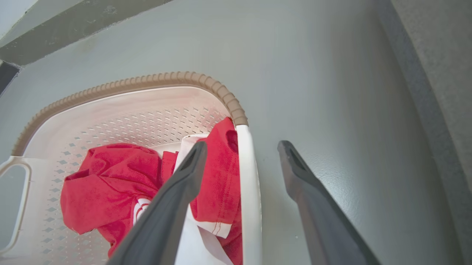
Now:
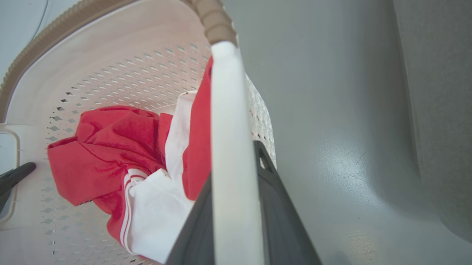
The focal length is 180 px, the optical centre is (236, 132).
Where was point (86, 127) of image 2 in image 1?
[99, 162]
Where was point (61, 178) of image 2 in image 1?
[72, 211]
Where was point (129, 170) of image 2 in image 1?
[140, 199]
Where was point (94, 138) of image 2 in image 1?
[110, 172]
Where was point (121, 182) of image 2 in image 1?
[131, 210]
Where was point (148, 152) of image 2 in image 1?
[154, 184]
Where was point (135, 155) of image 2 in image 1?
[144, 186]
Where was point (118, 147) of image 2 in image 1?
[131, 180]
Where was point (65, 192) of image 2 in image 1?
[75, 224]
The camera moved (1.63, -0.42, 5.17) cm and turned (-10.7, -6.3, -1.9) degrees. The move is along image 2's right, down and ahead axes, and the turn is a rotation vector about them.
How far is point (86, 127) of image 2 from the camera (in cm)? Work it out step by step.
Same point in image 1: (99, 162)
Lens distortion: small
Corrected for the turn = (99, 162) rotated by (10.7, 6.3, 1.9) degrees = (129, 123)
Disparity in x = 129 - 86 = 43 px
Pixels from centre = 129 - 236 = -107 px
Depth = (focal length * move right - pixels from centre * move ahead) / disparity = (180 * 1.63 - (-107) * 5.17) / 43 = (293.4 - (-553.19)) / 43 = 846.59 / 43 = 19.7 cm
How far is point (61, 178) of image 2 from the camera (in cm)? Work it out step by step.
Same point in image 1: (72, 211)
Lens distortion: too large to triangulate
Depth ~ 18.5 cm
